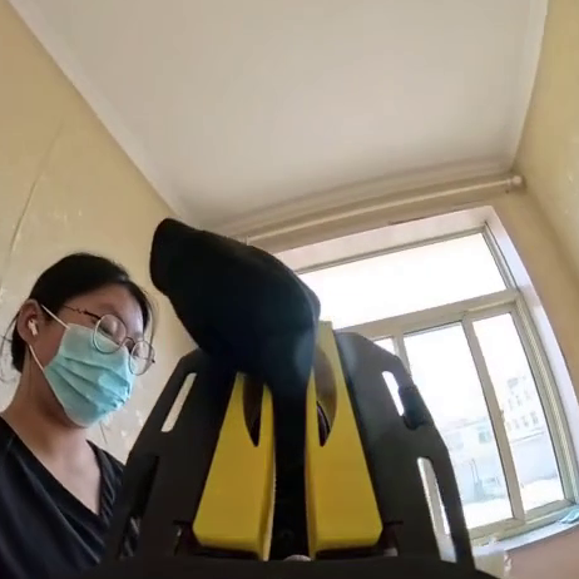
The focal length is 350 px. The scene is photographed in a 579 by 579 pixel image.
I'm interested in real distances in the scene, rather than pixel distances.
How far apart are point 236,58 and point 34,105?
913 millimetres

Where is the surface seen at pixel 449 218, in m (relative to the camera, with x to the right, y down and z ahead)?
(1.012, -0.464, 2.087)

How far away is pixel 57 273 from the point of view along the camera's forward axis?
1.279 ft

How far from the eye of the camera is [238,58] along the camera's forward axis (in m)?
1.463

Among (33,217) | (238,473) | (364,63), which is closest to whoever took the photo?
(238,473)

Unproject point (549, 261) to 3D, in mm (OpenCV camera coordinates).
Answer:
(1514, -199, 1724)

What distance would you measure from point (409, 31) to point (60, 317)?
1.855m

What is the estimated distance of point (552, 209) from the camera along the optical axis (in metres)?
1.729

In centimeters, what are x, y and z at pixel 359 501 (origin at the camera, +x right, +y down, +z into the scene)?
(1.4, 4.2, 6.0)

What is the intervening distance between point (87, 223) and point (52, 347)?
1194 mm

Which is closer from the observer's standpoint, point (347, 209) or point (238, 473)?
point (238, 473)

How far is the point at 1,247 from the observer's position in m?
0.882

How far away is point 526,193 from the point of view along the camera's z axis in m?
1.965

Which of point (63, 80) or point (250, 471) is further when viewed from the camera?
point (63, 80)

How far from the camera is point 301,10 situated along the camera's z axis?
1300mm

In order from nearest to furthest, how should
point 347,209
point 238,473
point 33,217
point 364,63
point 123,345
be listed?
point 238,473
point 123,345
point 33,217
point 364,63
point 347,209

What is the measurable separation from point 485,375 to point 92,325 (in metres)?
1.963

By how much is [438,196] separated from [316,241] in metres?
0.821

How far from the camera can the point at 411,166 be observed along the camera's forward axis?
212.4 cm

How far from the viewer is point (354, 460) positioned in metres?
0.069

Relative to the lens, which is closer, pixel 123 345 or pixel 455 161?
pixel 123 345

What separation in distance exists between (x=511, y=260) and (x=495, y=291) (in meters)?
0.219

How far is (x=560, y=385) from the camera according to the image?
149.6cm
